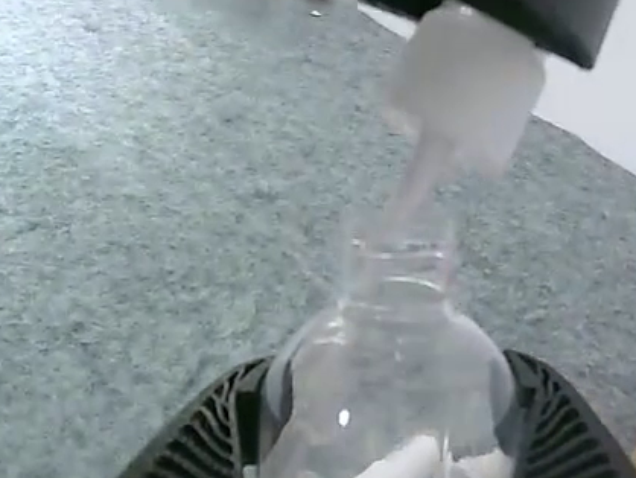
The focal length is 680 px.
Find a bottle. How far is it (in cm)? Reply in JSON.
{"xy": [391, 411], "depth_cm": 11.4}
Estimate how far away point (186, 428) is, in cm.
10.1
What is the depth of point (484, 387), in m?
0.115
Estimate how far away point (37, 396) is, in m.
0.239
